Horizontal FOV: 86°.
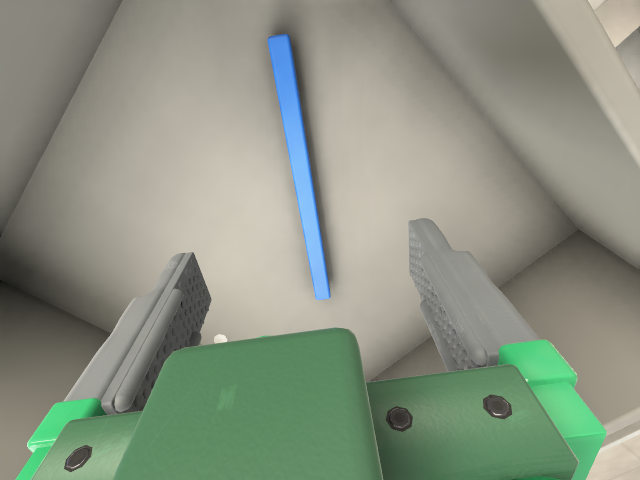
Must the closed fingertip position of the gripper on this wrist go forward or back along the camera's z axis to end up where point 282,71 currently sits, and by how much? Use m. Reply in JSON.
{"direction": "forward", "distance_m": 0.030}

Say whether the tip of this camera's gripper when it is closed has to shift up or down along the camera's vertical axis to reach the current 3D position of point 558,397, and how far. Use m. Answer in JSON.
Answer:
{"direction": "down", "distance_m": 0.023}

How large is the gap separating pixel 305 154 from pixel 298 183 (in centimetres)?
1.9

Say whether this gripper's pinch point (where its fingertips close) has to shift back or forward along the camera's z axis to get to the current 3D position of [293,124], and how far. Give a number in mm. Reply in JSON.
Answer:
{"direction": "forward", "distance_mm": 44}

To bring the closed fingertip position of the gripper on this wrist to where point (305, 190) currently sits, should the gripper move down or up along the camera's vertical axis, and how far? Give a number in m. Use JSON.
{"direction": "up", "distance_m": 0.042}

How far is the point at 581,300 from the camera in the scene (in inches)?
9.10

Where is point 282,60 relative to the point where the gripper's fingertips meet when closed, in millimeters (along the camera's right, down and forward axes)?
(-13, -107, 27)

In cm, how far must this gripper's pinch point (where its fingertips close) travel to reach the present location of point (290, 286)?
12.4

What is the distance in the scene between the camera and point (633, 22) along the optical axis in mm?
292

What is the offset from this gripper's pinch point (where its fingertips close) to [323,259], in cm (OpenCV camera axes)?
(1.0, 0.4, 9.2)

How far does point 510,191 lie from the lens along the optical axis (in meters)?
0.244

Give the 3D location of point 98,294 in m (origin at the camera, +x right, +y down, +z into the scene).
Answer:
(-0.176, 0.043, 0.273)

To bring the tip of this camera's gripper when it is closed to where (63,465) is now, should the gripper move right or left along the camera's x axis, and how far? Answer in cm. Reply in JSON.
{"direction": "left", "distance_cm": 4.1}

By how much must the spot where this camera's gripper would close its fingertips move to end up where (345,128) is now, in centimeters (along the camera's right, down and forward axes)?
(2.3, -8.1, 6.0)

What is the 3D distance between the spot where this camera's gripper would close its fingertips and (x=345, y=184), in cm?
9.5

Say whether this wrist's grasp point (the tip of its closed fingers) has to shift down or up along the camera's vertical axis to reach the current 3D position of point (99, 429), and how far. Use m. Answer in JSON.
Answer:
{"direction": "down", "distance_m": 0.028}

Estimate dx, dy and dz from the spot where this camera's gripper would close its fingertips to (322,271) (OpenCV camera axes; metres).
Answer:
(0.009, 0.013, 0.097)

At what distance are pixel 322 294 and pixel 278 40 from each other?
17.1 cm

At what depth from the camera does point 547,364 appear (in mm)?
77
